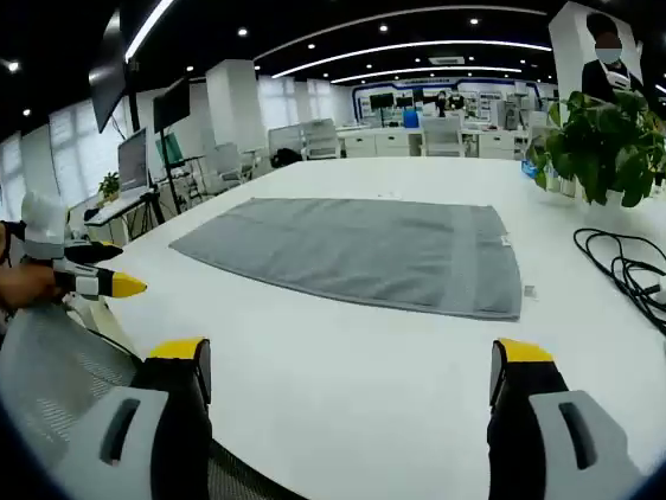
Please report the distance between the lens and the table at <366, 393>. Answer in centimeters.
18.8 centimeters
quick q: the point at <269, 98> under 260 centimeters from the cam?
Nope
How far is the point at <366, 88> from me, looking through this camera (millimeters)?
5689 millimeters
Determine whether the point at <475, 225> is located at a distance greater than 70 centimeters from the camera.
Nope
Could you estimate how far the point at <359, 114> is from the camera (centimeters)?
588.8 centimeters
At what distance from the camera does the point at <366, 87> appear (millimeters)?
5673 millimeters
